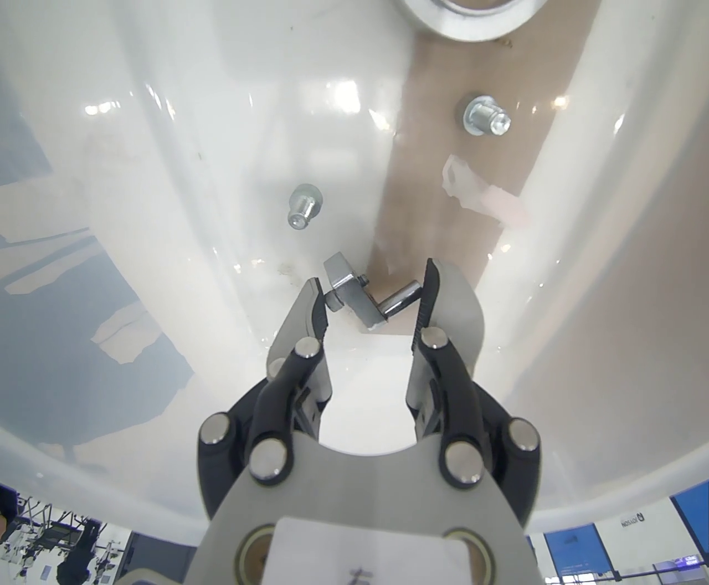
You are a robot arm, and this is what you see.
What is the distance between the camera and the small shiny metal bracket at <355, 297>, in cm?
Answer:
about 12.2cm
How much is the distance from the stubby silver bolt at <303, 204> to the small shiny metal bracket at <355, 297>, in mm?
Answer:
about 46mm
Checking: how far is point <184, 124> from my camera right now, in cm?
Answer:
about 9.1cm
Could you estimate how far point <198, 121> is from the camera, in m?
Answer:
about 0.092m
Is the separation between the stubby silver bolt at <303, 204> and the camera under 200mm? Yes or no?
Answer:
yes
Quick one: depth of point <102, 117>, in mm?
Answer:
about 86mm
